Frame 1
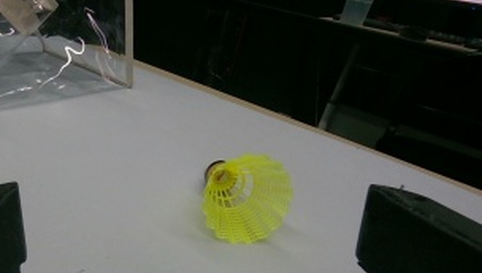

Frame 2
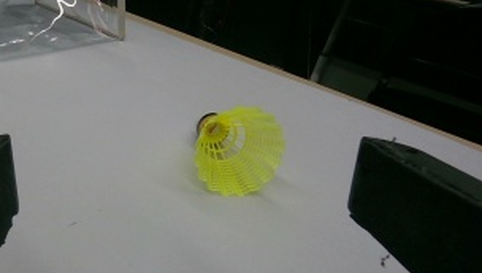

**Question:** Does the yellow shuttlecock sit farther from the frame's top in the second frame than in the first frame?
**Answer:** no

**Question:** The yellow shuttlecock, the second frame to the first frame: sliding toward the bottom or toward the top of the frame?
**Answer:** toward the bottom

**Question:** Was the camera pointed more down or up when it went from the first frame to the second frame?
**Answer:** down

